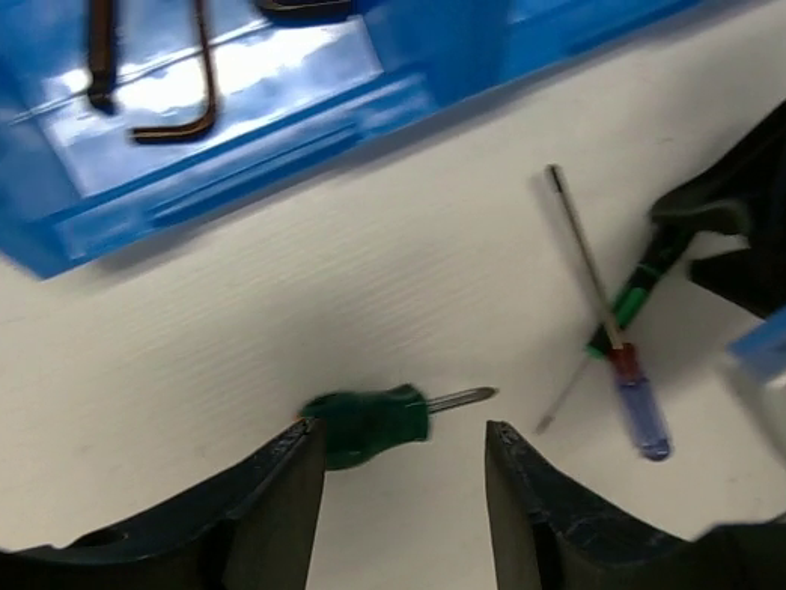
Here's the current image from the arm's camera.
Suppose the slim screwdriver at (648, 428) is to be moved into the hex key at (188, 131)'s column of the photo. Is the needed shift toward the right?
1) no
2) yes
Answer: 1
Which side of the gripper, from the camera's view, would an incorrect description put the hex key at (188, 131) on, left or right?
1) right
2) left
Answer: 1
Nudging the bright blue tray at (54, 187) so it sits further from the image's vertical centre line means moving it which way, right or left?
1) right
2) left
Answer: 2
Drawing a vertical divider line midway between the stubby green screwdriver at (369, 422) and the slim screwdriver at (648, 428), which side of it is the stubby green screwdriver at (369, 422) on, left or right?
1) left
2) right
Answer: 1
